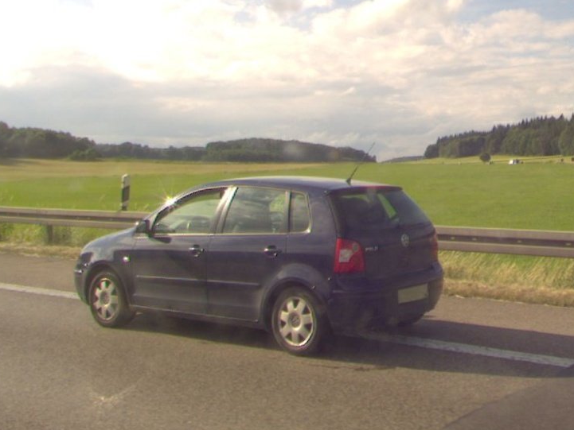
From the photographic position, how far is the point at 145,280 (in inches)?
311

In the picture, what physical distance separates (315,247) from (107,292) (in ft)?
8.98

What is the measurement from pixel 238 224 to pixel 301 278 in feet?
2.99

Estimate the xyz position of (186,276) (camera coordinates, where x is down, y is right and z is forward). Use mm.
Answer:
(522, -847, 7489)

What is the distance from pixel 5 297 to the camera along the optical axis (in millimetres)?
10569

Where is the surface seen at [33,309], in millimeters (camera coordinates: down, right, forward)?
(971, -2661, 9565)

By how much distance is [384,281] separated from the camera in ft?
21.3

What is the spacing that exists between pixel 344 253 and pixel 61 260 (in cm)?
909

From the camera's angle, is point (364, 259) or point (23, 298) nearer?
point (364, 259)

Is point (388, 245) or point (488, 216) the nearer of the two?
point (388, 245)

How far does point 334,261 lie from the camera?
249 inches

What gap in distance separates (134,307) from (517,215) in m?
44.0

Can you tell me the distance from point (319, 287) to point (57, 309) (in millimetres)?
4095

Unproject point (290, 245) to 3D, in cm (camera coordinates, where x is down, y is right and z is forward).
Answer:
(25, 6, 666)

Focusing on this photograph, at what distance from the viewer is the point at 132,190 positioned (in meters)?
14.9

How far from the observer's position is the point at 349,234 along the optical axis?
6.37 meters

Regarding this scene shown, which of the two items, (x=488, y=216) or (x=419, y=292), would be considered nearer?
(x=419, y=292)

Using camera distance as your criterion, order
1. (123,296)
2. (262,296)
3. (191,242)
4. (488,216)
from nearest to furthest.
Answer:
(262,296), (191,242), (123,296), (488,216)

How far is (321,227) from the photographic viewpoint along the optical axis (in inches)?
257

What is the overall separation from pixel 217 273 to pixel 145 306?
3.20 feet

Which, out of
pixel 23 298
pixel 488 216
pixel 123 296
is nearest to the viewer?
pixel 123 296

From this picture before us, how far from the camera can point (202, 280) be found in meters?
7.34

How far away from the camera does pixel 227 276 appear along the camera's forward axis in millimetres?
7108
